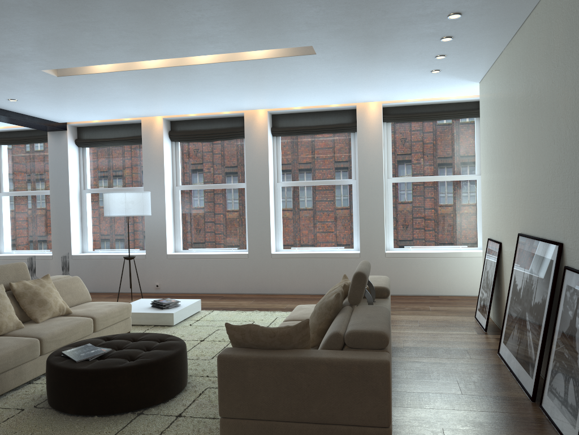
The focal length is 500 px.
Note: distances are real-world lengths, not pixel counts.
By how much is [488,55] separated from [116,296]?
6683 millimetres

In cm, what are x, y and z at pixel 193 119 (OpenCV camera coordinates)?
(-167, -171, 872)

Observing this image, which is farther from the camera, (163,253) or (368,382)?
(163,253)

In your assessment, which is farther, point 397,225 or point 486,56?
point 397,225

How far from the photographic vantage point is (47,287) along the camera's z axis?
5.12 m

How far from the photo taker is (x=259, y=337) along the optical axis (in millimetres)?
2975

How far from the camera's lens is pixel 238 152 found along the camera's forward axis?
8.69 meters

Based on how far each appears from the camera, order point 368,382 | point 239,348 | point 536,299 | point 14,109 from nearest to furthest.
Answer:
point 368,382
point 239,348
point 536,299
point 14,109

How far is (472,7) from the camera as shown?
13.2 ft

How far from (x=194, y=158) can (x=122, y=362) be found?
18.6 feet

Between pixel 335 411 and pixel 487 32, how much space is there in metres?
3.68

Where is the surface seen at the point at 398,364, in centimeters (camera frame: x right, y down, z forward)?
(98, 132, 451)

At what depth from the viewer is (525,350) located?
3944mm

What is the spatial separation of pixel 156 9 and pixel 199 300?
409 centimetres

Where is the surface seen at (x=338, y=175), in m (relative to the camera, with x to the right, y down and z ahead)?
(0.82, -0.70, 8.36)

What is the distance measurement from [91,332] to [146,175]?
409 centimetres

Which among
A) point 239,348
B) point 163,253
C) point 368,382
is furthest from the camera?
point 163,253

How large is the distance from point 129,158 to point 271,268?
334cm

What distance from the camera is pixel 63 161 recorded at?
8953mm

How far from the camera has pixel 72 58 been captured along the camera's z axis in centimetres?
508

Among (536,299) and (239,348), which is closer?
(239,348)

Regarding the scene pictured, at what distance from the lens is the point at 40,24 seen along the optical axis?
4139 millimetres

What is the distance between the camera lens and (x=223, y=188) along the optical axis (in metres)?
8.72
